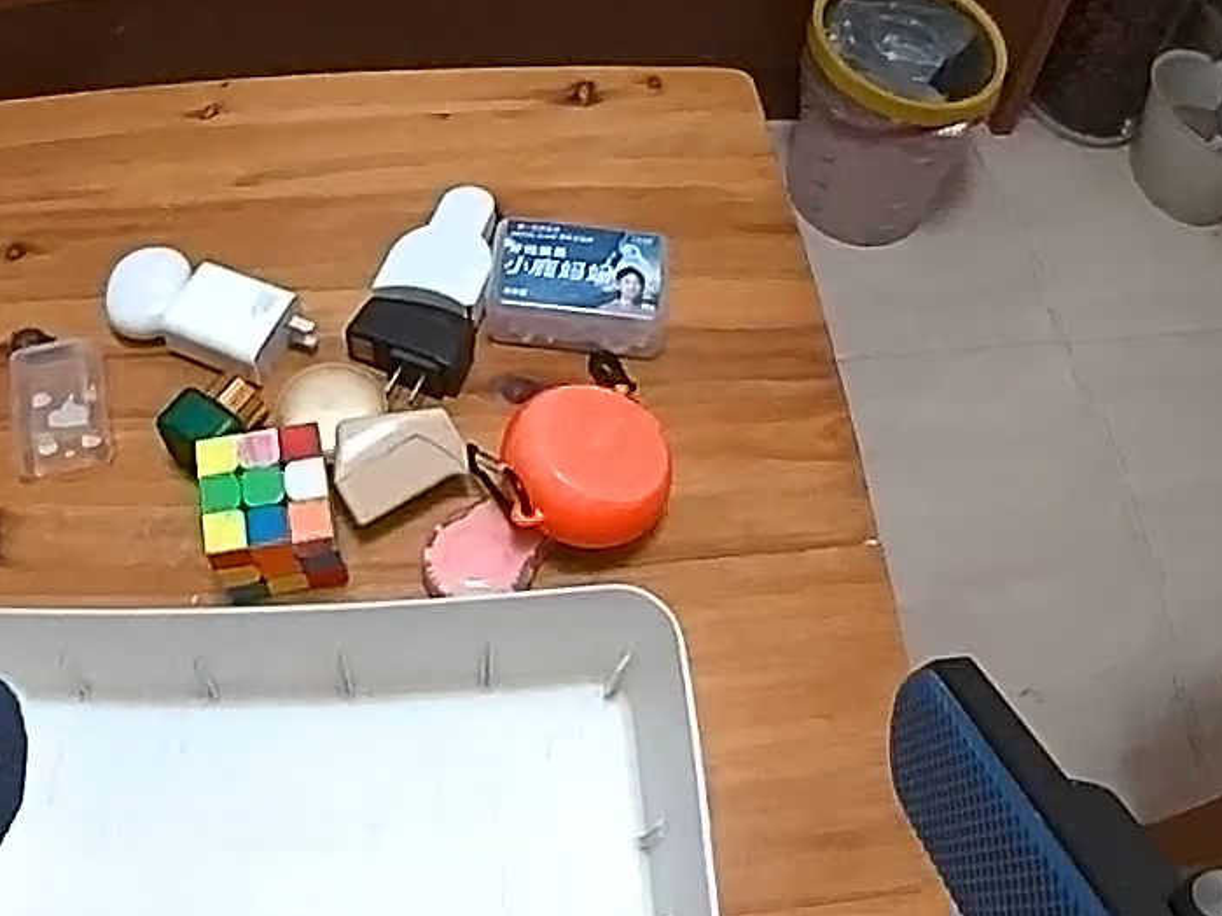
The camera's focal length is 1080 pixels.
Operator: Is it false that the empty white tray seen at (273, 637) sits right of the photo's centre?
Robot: Yes.
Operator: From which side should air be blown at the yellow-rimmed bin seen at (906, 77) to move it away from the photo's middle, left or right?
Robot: Left.
